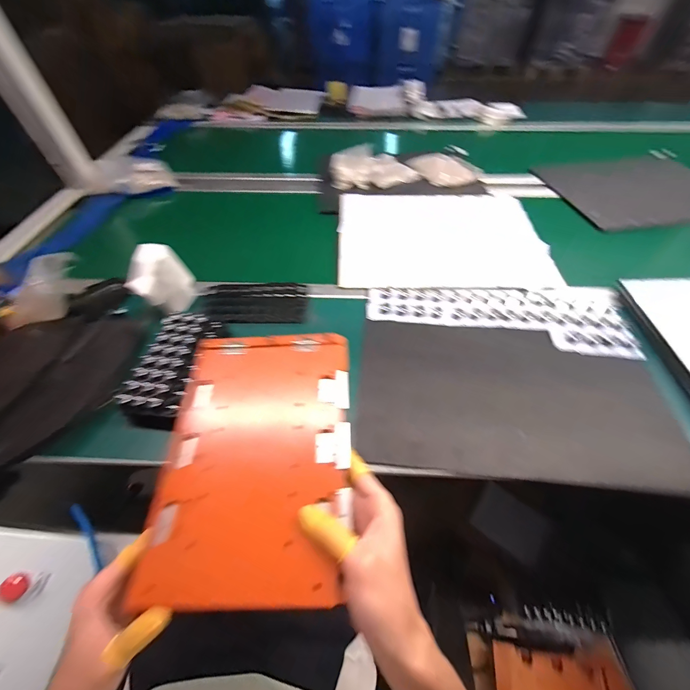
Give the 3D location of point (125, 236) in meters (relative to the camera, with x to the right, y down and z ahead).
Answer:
(-0.609, -0.298, 0.868)

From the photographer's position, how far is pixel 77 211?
0.863 m

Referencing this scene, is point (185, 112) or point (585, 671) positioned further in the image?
point (185, 112)

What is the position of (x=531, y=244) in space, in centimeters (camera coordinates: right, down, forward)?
(44.1, -23.6, 73.3)

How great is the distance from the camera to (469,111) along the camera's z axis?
1.311 m

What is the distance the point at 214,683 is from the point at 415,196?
102.6cm

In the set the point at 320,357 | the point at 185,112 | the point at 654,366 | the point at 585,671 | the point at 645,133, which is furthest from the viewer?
the point at 185,112

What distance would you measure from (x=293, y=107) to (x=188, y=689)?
5.622 feet

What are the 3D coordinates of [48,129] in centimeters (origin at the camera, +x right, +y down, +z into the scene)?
(-79.2, -57.3, 84.4)

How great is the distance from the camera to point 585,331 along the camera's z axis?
566mm

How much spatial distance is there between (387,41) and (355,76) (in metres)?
0.257

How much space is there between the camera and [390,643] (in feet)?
0.705

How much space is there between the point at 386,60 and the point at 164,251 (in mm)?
2308

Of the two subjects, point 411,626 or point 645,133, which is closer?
point 411,626

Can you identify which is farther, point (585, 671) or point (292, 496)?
point (585, 671)

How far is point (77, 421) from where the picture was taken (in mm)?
454

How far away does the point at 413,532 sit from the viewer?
726 millimetres

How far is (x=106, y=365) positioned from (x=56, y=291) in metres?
0.172

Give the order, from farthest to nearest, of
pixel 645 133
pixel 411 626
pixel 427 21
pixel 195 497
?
pixel 427 21 > pixel 645 133 > pixel 195 497 > pixel 411 626

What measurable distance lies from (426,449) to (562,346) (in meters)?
0.328

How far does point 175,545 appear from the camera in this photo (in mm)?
250

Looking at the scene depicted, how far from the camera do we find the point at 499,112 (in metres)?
1.313

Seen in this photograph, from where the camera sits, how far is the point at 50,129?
2.765 ft
